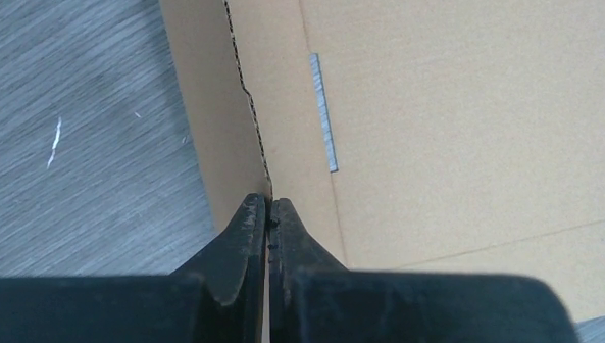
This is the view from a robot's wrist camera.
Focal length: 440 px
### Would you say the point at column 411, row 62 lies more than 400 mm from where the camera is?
No

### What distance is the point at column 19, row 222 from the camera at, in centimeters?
Approx. 21.0 cm

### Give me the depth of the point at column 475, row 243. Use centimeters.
Approx. 24.6 cm

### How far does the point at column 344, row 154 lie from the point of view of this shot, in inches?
Approx. 8.7 in

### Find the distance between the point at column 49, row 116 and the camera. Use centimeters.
Approx. 19.8 cm

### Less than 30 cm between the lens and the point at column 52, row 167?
Yes

